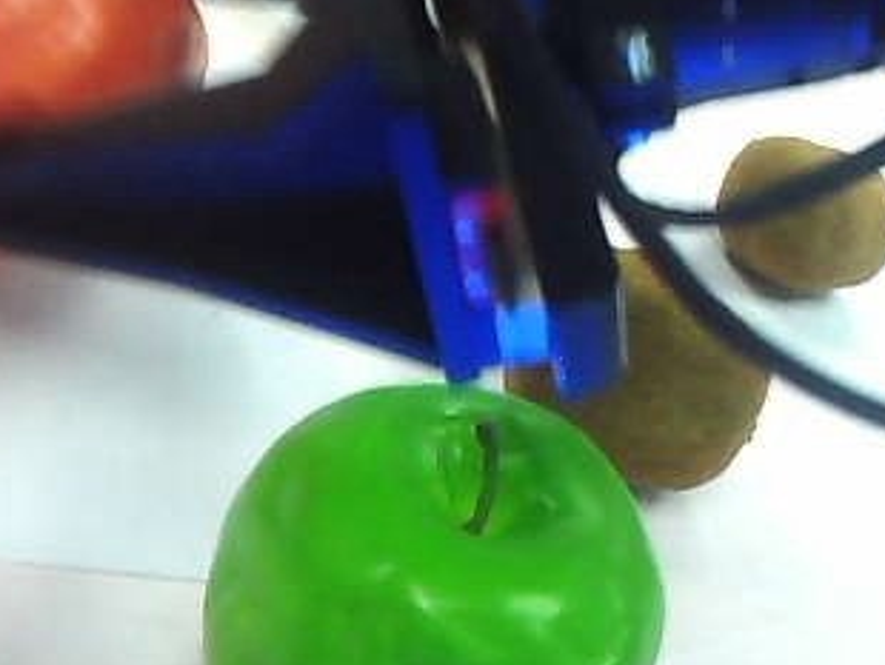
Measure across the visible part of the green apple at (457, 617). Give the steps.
True size ≈ 7.8 cm
Endpoints: (206, 617), (660, 617)
Size in pixels = 660 - 206 = 454 px
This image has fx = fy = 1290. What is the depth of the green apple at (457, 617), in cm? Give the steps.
Depth = focal length · true size / size in pixels = 1290 · 7.8 / 454 = 22.2 cm
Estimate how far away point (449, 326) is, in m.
0.170
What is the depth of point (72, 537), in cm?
25.9
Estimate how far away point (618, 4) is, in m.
0.197
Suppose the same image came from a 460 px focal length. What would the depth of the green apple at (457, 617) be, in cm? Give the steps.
Depth = focal length · true size / size in pixels = 460 · 7.8 / 454 = 7.9 cm
